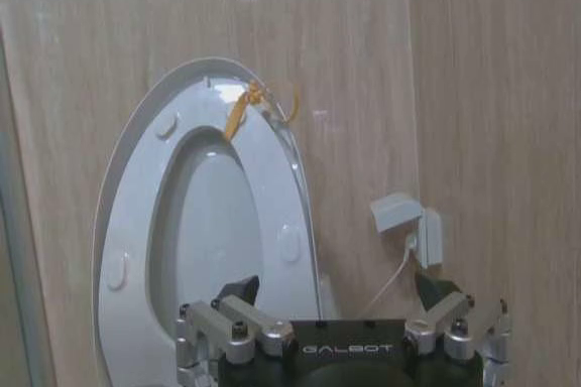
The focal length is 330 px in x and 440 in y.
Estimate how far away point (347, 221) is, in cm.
88.8
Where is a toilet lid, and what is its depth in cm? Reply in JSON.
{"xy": [200, 213], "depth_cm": 62.3}
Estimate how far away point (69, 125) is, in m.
0.861
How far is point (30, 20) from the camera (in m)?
0.837
